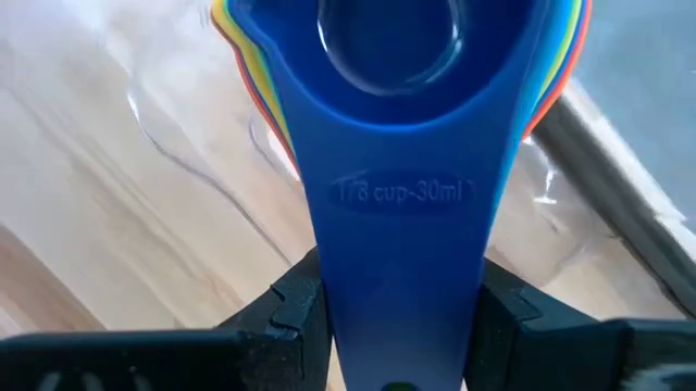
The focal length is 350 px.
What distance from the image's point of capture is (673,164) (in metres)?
0.243

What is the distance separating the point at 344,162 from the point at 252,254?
195 mm

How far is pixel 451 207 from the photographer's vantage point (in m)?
0.073

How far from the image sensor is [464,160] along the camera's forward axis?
0.070 m

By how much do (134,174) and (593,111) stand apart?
31.5cm

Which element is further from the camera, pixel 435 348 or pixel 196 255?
pixel 196 255

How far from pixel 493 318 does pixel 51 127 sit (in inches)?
11.81

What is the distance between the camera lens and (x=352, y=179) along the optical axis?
7.3cm

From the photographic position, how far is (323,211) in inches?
3.02

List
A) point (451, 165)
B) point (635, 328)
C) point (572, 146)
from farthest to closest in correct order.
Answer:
point (572, 146) → point (451, 165) → point (635, 328)

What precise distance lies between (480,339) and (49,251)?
0.298 m

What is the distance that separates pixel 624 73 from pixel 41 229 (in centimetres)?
42.1

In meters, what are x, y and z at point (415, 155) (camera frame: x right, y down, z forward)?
(0.012, -0.008, 0.070)

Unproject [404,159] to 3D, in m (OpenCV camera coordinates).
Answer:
(0.010, -0.008, 0.070)

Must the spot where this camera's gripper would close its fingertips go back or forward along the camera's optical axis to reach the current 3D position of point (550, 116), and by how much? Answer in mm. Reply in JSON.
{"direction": "forward", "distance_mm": 119}

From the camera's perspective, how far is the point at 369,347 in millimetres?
89

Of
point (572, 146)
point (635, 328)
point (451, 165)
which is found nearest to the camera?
point (635, 328)

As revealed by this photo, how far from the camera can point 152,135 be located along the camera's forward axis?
241 millimetres

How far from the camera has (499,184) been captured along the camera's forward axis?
0.071m

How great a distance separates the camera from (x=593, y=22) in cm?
23.7

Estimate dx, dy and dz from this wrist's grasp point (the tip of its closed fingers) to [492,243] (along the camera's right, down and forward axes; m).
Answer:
(0.087, 0.015, 0.140)

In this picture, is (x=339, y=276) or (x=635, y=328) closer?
(x=635, y=328)

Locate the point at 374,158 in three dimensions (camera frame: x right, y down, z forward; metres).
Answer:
(0.004, -0.008, 0.071)

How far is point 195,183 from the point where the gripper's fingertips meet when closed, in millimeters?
183

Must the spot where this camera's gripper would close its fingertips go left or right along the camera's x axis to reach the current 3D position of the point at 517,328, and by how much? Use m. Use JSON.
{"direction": "right", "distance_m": 0.017}

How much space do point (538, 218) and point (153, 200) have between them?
0.890 feet
